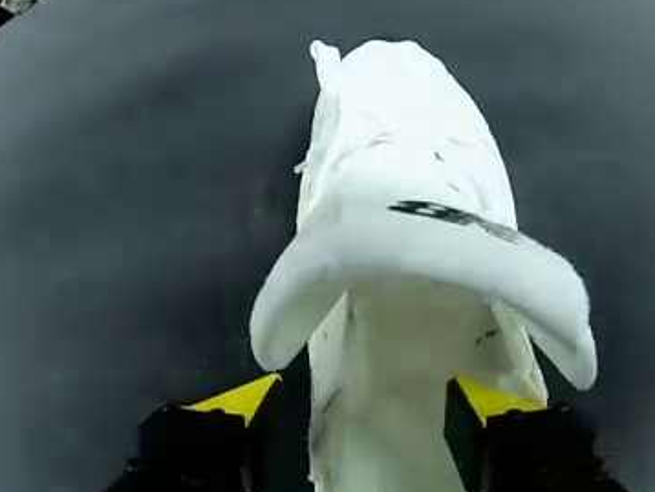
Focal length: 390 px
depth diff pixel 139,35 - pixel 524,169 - 6 cm
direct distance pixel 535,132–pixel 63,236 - 33 cm
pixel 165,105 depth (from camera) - 24 cm
